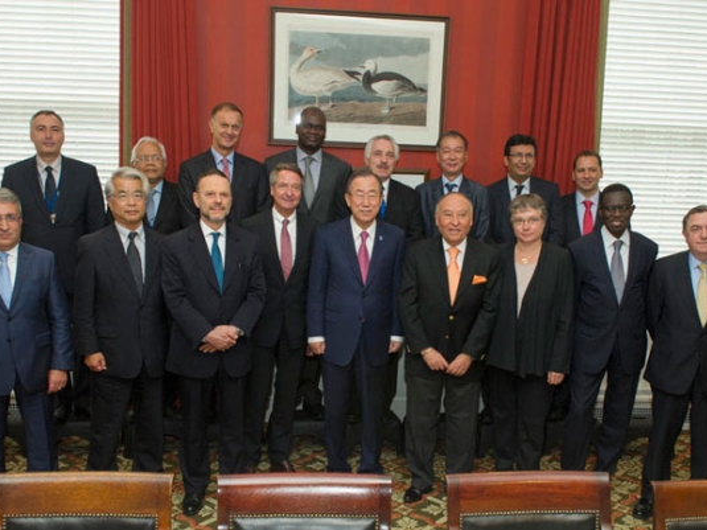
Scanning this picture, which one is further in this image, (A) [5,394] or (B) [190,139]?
(B) [190,139]

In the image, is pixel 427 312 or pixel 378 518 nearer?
pixel 378 518

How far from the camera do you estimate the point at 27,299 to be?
3.13 meters

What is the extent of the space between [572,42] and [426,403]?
2938 mm

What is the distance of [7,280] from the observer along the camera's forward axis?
10.3ft

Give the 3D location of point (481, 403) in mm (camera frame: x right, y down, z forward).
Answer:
(851, 921, 4699)

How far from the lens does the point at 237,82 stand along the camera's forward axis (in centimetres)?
499

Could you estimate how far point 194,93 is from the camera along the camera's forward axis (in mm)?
4835

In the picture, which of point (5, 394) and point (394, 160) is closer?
point (5, 394)

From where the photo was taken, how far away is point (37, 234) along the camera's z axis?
398 centimetres

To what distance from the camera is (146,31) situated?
4.72m

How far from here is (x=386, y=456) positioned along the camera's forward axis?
4.33 meters

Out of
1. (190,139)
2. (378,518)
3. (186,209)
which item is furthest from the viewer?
(190,139)

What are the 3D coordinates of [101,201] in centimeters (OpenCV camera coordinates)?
(-147, -37, 411)

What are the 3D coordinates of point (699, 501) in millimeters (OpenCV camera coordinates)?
(931, 636, 1907)

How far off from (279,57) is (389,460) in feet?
9.28

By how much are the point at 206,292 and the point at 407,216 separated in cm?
137

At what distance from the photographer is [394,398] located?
4.45 meters

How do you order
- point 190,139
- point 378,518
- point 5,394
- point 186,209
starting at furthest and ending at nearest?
point 190,139 > point 186,209 > point 5,394 > point 378,518

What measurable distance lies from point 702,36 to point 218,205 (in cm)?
416

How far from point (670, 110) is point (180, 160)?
3.73 m

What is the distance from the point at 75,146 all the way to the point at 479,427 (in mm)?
3363

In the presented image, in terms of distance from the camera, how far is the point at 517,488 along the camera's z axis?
6.23ft
